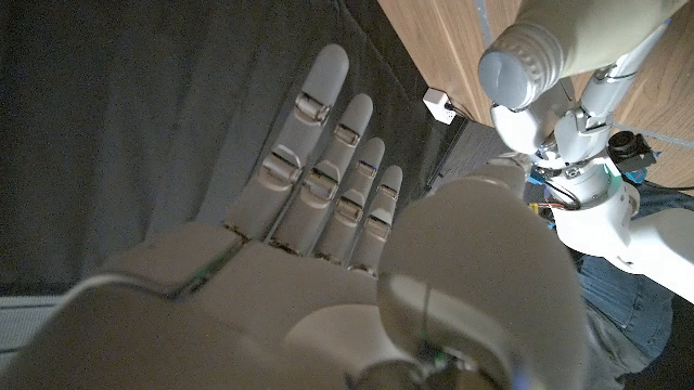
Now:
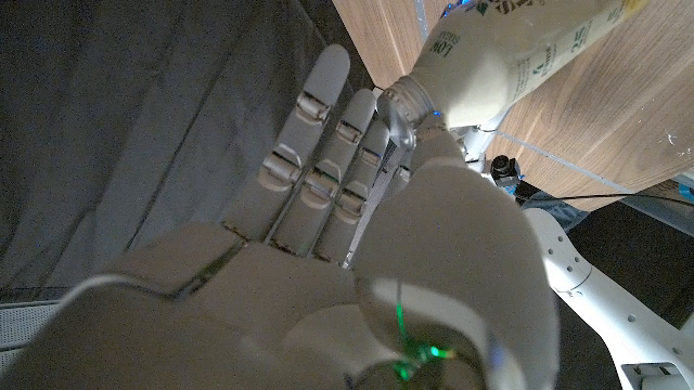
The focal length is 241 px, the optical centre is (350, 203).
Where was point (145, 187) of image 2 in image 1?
[231, 198]
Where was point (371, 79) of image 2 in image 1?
[424, 81]
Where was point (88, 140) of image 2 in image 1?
[192, 160]
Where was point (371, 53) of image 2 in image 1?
[424, 54]
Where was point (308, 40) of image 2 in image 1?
[362, 52]
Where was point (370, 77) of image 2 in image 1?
[423, 79]
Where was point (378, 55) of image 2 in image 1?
[433, 55]
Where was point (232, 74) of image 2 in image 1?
[297, 92]
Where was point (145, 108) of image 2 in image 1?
[231, 131]
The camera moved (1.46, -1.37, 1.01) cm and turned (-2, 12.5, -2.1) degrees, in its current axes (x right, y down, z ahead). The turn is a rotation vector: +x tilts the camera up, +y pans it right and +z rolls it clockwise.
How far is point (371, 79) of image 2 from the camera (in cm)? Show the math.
In image 1: (424, 81)
Lens distortion: small, but non-square pixels can throw off triangulation
Depth ~ 83.6 cm
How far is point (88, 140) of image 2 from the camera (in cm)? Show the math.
In image 1: (192, 160)
Lens distortion: small
Corrected for the turn = (192, 160) rotated by (2, -12.5, 2.1) degrees = (103, 134)
Shift in x = 103 - 88 = 15 px
Pixels from centre = 103 - 350 = -247 px
Depth = (focal length * move right - pixels from centre * move ahead) / shift = (241 * 1.46 - (-247) * 1.01) / 15 = (351.86 - (-249.47)) / 15 = 601.33 / 15 = 40.1 cm
